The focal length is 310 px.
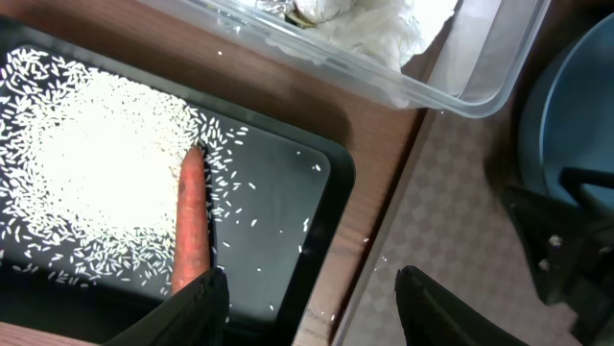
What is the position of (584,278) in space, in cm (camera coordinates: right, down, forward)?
(14.9, 5.7, 16.7)

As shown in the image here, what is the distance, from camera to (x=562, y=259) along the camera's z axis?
6.97 inches

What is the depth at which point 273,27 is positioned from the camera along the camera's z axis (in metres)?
0.154

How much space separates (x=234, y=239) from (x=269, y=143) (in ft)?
0.273

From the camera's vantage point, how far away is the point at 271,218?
256 millimetres

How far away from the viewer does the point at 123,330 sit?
0.236 m

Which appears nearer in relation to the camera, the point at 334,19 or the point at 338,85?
the point at 334,19

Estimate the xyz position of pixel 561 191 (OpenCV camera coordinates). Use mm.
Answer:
(210, 15, 256)

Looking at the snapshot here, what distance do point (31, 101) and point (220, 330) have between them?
24.4cm

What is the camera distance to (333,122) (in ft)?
0.841

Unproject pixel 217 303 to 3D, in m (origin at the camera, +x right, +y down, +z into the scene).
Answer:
(-0.026, 0.036, 0.086)

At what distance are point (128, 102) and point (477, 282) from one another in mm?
334

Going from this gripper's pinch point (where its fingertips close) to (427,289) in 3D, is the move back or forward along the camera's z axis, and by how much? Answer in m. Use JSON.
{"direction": "back", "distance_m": 0.019}

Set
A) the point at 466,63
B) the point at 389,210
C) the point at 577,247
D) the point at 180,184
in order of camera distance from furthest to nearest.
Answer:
the point at 389,210, the point at 180,184, the point at 466,63, the point at 577,247

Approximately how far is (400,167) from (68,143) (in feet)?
0.860

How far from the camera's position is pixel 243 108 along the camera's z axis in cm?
24.2

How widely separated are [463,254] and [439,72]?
0.528 ft

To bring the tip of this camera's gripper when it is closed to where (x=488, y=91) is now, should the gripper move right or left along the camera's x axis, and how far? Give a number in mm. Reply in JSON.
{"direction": "right", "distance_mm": 102}

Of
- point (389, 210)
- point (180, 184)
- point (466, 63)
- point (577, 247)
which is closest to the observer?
point (577, 247)

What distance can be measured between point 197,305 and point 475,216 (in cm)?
27.0

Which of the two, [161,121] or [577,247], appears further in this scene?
[161,121]

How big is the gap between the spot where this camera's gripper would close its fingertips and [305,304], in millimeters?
158

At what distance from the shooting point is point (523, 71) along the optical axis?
270 mm

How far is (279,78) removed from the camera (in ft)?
0.811

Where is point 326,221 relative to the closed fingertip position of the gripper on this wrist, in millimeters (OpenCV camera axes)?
(15, 4, 153)

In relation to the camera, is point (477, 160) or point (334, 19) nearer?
point (334, 19)

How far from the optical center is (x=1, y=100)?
0.224m
